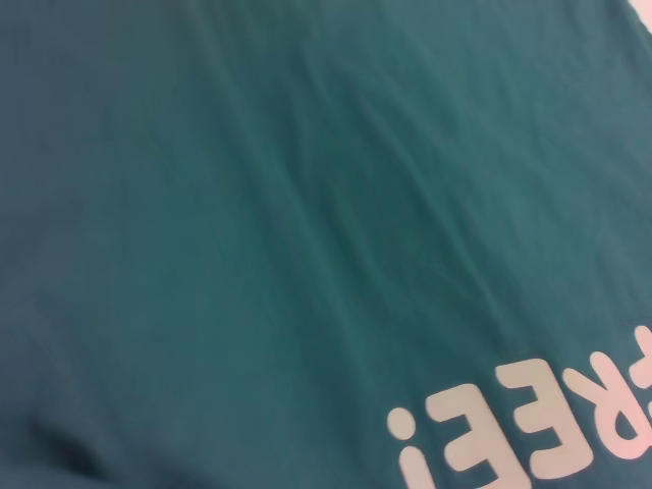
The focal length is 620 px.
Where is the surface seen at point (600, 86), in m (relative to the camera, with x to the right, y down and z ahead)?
(0.188, -0.109, 0.420)

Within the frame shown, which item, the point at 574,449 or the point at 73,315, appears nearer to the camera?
the point at 73,315

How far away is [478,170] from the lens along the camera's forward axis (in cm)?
35.0

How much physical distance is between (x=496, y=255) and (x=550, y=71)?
0.160m

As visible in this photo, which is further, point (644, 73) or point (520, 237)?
point (644, 73)

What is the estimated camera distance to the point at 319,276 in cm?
28.7

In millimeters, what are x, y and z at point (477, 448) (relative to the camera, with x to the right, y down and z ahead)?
(68, 87, 271)

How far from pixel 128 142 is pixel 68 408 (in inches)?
5.06

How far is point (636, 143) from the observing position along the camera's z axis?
1.314 ft

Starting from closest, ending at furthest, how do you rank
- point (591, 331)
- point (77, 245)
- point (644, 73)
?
1. point (77, 245)
2. point (591, 331)
3. point (644, 73)

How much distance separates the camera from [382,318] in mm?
287

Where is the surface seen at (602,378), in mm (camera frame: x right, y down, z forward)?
(139, 64, 307)

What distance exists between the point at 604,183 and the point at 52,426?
1.055 ft

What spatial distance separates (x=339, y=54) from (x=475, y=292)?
160 millimetres

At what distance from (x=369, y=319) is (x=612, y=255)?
0.513 feet

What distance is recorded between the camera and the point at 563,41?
1.423ft

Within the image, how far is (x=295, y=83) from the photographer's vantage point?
1.126 feet

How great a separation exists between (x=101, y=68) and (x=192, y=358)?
15.7 centimetres

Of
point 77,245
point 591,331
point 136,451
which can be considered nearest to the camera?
point 136,451

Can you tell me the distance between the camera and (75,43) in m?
0.314

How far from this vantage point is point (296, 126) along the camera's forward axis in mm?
328

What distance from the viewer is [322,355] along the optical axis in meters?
0.270

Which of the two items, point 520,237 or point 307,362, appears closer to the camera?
point 307,362
